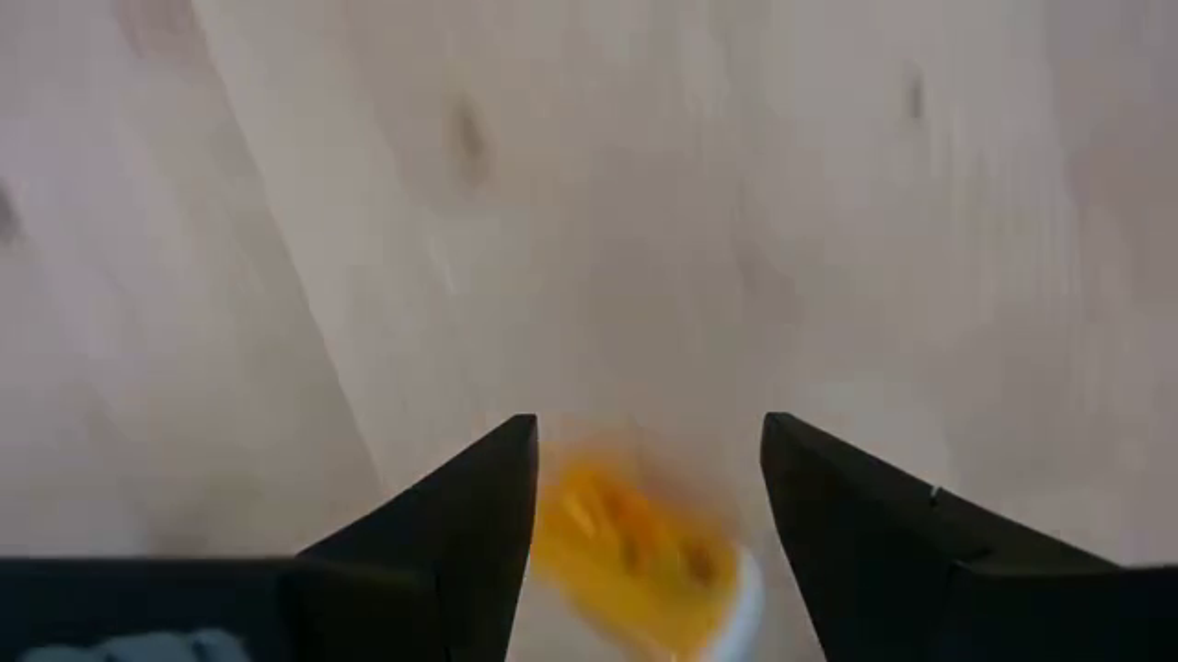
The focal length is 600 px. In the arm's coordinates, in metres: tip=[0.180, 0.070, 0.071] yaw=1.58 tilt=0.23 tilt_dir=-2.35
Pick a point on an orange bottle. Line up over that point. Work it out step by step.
Orange bottle: pixel (635, 539)
Going straight down, the gripper lands at: (666, 343)
Gap right in the picture ~ -0.007 m
Gap up in the picture ~ -0.063 m
Picture right, in the arm's axes = (cos(yaw), sin(yaw)) = (cos(1.58), sin(1.58)) = (-0.009, 1.000)
Picture up, in the arm's axes = (-sin(yaw), cos(yaw)) = (-1.000, -0.009)
Move = gap right * picture right + gap up * picture up = -0.007 * (-0.009, 1.000) + (-0.063) * (-1.000, -0.009) = (0.063, -0.006) m
New position = tip + move = (0.180, 0.070) + (0.063, -0.006) = (0.243, 0.064) m
Length of the move = sqrt(0.063**2 + (-0.006)**2) = 0.063 m
Lined up before the move (within 0.02 m)? 0.063 >= 0.02, so no
